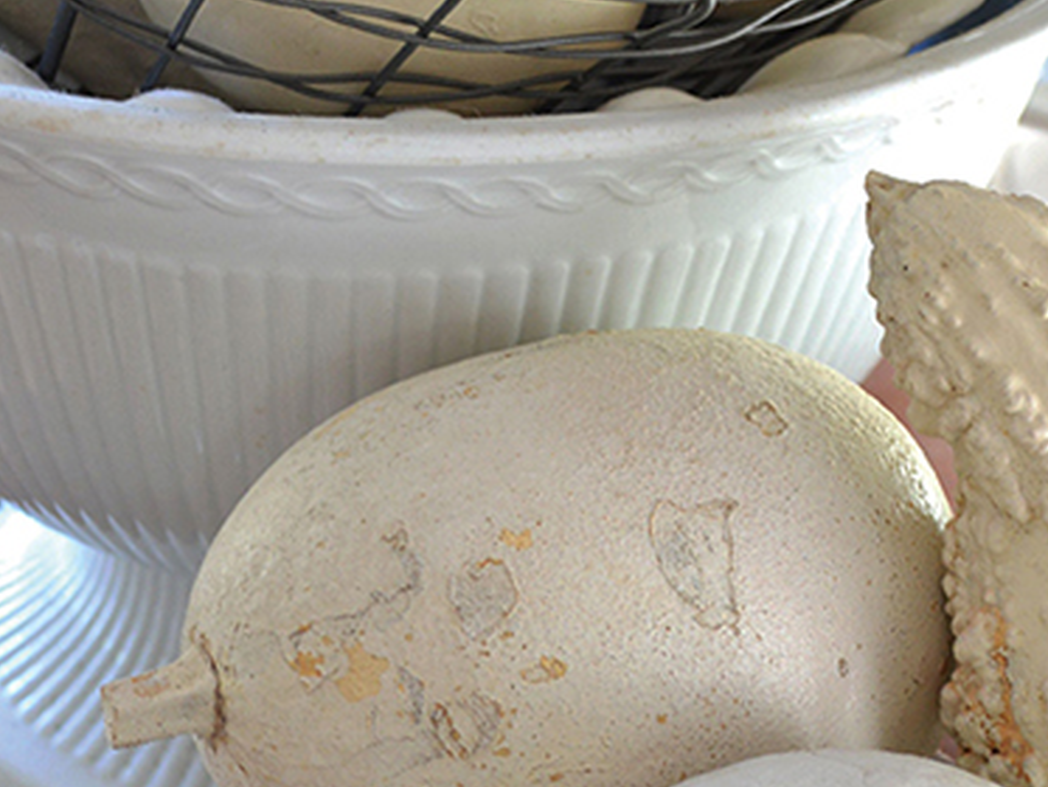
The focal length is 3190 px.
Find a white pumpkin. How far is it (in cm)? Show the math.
Position in the image: (552, 602)
Endpoints: (113, 737), (931, 484)
Size in the image = √((931 - 113)² + (737 - 484)²) = 856 px
True size ≈ 13.4 cm
Depth = focal length · true size / size in the image = 3190 · 13.4 / 856 = 49.9 cm
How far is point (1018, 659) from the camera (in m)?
0.495
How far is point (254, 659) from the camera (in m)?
0.496
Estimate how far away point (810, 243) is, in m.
0.579
